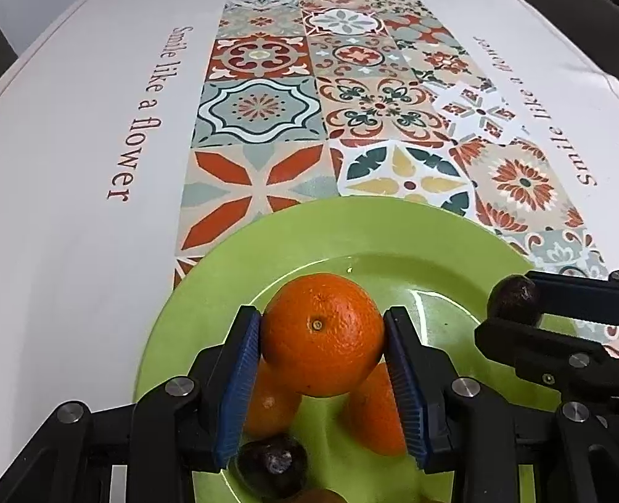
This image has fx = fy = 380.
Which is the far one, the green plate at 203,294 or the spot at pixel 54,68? the spot at pixel 54,68
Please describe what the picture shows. A black gripper holds a small orange fruit above a green plate containing other round orange and dark items, on a white tablecloth with a colourful tile pattern, while another black gripper at the right holds a small dark object.
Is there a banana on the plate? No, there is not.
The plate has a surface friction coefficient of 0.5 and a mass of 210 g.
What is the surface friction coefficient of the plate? The surface friction coefficient of the plate is 0.5.
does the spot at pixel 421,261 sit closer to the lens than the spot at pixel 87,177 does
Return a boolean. true
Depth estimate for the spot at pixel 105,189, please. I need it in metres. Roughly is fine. 0.23 m
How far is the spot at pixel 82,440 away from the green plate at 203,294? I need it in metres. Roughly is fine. 0.11 m
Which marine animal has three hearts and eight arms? The octopus has three hearts and eight arms.
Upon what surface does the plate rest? A patterned tablecloth.
